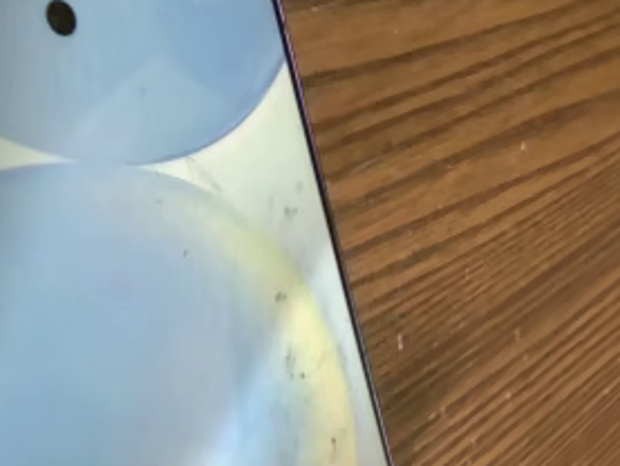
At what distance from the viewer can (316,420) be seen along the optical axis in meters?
0.12

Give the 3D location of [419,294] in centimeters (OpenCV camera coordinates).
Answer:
(2.1, 1.2, 13.7)

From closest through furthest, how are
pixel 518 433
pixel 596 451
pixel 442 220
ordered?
pixel 442 220 < pixel 518 433 < pixel 596 451

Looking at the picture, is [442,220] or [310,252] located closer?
[310,252]

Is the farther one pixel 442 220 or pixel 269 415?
pixel 442 220

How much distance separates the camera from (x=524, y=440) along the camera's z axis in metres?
0.16

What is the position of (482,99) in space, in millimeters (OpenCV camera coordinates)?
(34, -26, 139)

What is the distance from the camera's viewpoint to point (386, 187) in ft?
0.42

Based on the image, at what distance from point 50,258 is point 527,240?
10.0 centimetres

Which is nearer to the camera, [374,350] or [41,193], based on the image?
[41,193]

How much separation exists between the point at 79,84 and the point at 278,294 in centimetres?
4.1

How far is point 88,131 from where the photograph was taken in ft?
0.30

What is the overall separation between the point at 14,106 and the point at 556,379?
132 mm

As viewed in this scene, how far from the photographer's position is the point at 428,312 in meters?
0.14

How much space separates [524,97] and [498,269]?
0.119 ft

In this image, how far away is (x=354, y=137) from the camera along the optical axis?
122 millimetres

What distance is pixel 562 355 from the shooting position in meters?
0.17

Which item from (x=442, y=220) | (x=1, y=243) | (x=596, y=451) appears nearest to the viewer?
(x=1, y=243)

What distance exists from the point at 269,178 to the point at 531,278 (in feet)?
0.24

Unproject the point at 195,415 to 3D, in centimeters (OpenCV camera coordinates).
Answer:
(-1.5, 2.5, 10.4)

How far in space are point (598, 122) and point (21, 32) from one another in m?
0.12

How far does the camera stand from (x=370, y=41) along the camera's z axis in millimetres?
121

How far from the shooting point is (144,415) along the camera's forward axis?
99 mm
